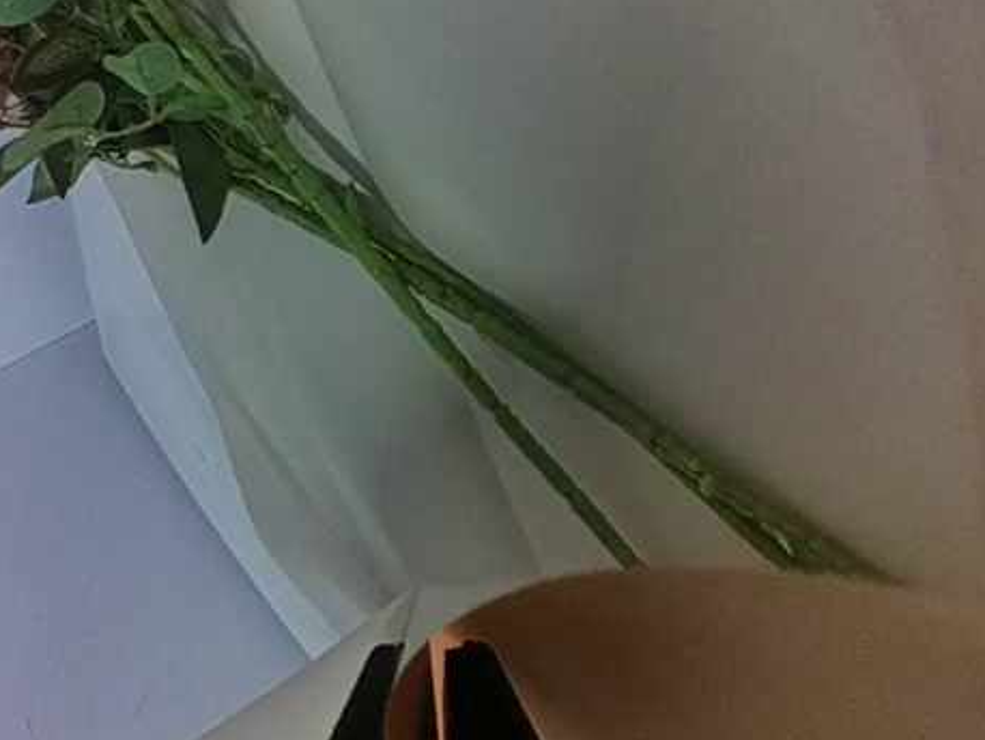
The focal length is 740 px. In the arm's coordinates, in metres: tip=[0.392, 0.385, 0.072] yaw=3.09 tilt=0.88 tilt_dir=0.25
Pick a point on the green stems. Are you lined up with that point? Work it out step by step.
Green stems: pixel (508, 347)
Where the gripper would land if lowered straight down: (727, 416)
Offset right in the picture ~ -0.051 m
Offset up in the picture ~ -0.015 m (as if seen from straight overhead; perspective puts the point's pixel above the landing spot)
Picture right, in the arm's axes = (cos(yaw), sin(yaw)) = (cos(3.09), sin(3.09)) = (-0.999, 0.052)
Picture up, in the arm's axes = (-sin(yaw), cos(yaw)) = (-0.052, -0.999)
Move = offset right * picture right + offset up * picture up = -0.051 * (-0.999, 0.052) + (-0.015) * (-0.052, -0.999) = (0.052, 0.012) m
Target = tip + move = (0.392, 0.385) + (0.052, 0.012) = (0.444, 0.397) m
Distance to move = sqrt(0.052**2 + 0.012**2) = 0.053 m
Lined up (within 0.02 m)? 0.053 >= 0.02, so no
